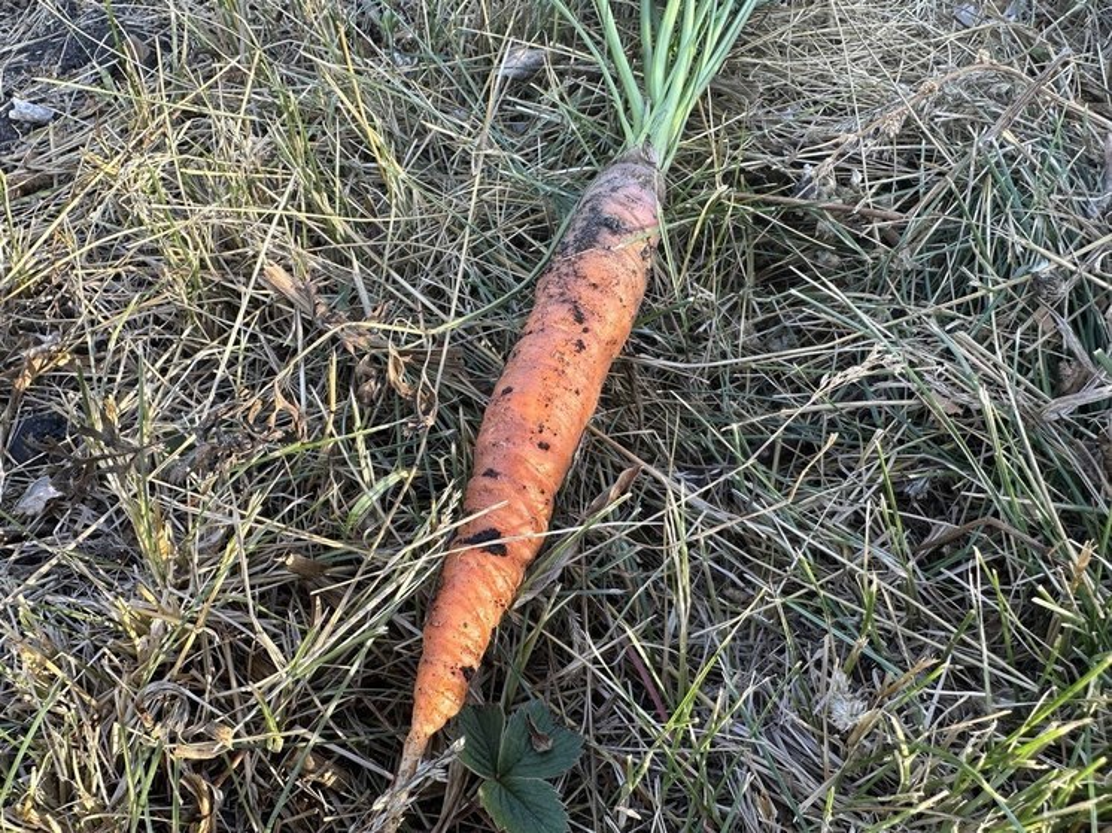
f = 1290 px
Question: Depth comparison between the orange carrot at column 538, row 429 and the serrated leaf at column 537, row 745: which is farther?
Answer: The orange carrot

Question: The spot at column 756, row 663 is how far from the camera?
Answer: 397 mm

Question: does the spot at column 890, row 608 exceed 200 mm in distance from the camera
Answer: Yes

Question: The spot at column 11, row 304 — depth?
Answer: 448 mm

